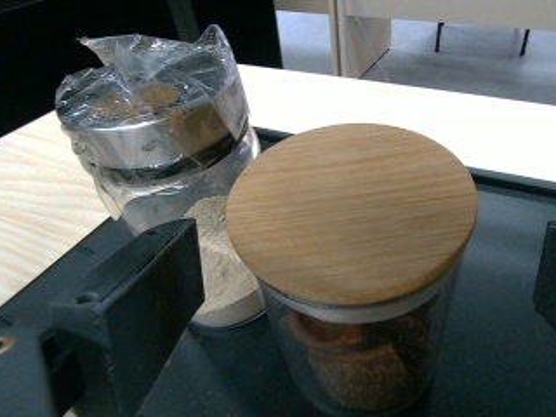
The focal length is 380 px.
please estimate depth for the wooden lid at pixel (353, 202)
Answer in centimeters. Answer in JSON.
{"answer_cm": 10.0}
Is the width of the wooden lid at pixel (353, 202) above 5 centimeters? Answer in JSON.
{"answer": true}
